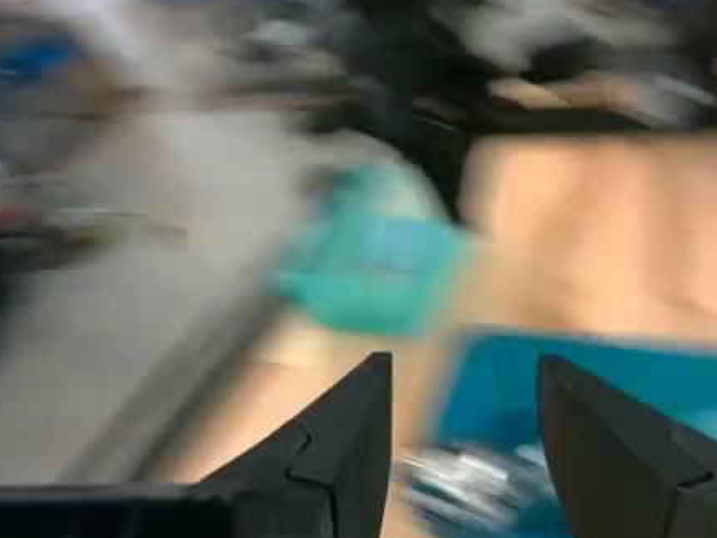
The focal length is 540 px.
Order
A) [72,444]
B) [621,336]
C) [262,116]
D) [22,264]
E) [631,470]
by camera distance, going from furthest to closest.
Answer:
[262,116] → [22,264] → [72,444] → [621,336] → [631,470]

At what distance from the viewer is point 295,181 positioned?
2.794 m

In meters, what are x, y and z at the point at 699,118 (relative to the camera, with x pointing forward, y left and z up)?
(0.566, -0.384, 0.170)

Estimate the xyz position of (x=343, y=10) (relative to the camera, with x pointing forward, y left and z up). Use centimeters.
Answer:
(26.4, 0.6, 12.5)

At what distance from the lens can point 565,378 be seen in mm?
87

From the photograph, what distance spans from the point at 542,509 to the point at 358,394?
22.0 centimetres

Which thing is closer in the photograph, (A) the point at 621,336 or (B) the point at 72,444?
(A) the point at 621,336

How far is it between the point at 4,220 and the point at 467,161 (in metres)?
3.282

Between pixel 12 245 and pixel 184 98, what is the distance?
2247 mm

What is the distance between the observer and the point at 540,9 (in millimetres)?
263

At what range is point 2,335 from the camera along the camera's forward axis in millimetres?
2256

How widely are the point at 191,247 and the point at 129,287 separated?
12.12 inches

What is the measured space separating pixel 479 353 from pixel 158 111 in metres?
4.461

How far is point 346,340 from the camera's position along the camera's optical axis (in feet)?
1.531

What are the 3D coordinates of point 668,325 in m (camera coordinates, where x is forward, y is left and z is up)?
(0.379, -0.234, -0.042)

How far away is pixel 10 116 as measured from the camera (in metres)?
3.352

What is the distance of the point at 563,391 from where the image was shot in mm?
84

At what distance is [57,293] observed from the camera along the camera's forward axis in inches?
98.73

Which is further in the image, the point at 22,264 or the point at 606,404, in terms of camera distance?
the point at 22,264

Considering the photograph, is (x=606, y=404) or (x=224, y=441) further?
(x=224, y=441)

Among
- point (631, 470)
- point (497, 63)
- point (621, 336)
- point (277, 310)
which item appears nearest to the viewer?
point (631, 470)

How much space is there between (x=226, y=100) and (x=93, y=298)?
89.52 inches

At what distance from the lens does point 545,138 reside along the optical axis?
65.8cm
